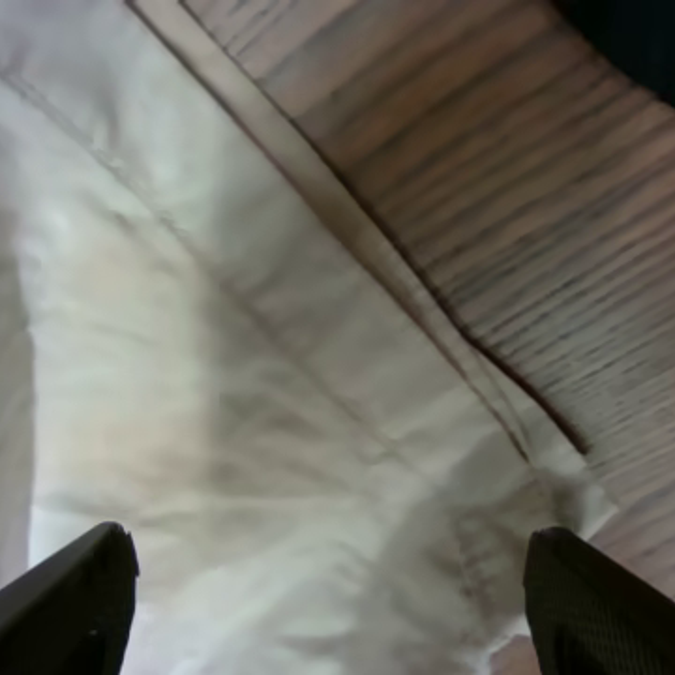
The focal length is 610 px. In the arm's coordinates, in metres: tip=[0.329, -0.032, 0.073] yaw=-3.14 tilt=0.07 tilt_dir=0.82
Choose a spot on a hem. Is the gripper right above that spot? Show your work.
Hem: at (375, 269)
Where the gripper would land: (344, 325)
Offset right in the picture ≈ 0.008 m
Offset up in the picture ≈ 0.017 m
Picture right, in the arm's axes = (cos(yaw), sin(yaw)) = (cos(-3.14), sin(-3.14)) = (-1.000, -0.002)
Picture up, in the arm's axes = (-sin(yaw), cos(yaw)) = (0.002, -1.000)
Move = offset right · picture right + offset up · picture up = 0.008 · (-1.000, -0.002) + 0.017 · (0.002, -1.000) = (-0.008, -0.017) m
Target = tip + move = (0.329, -0.032) + (-0.008, -0.017) = (0.321, -0.049) m
Distance to move = √((-0.008)² + (-0.017)²) = 0.019 m
Lined up (within 0.02 m)? 0.019 < 0.02, so yes
